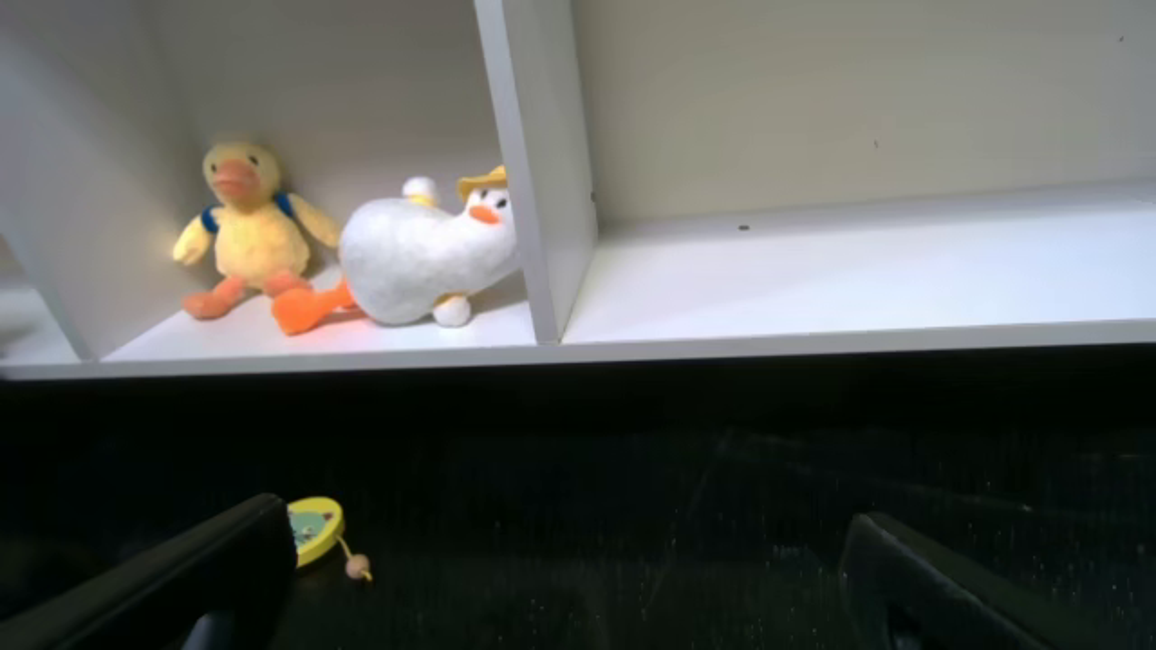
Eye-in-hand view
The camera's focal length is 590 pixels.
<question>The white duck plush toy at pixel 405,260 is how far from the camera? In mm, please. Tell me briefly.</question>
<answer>336 mm, roughly.</answer>
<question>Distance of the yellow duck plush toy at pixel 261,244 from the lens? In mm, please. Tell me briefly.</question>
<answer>Maybe 433 mm.</answer>
